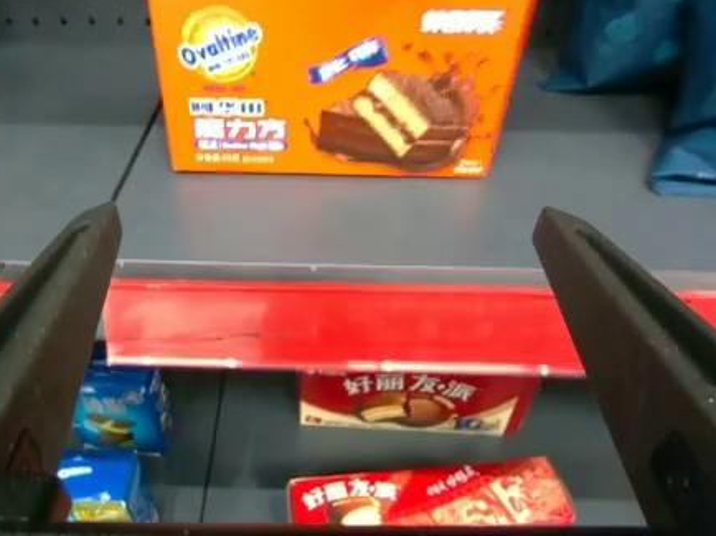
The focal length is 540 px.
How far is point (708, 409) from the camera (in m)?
0.072
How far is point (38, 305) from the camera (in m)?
0.090
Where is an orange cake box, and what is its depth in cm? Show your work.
Location: (337, 66)
Edge pixels: (159, 64), (515, 71)
Size in the image = √((515 - 159)² + (71 - 64)²) = 356 px
True size ≈ 18.9 cm
Distance = focal length × true size / size in the image = 540 × 18.9 / 356 = 28.7 cm
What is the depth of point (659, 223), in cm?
28.7
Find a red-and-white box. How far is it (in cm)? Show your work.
Location: (477, 404)
Edge pixels: (300, 397), (529, 406)
Size in the image = √((529 - 300)² + (406 - 397)²) = 229 px
True size ≈ 27.7 cm
Distance = focal length × true size / size in the image = 540 × 27.7 / 229 = 65.3 cm
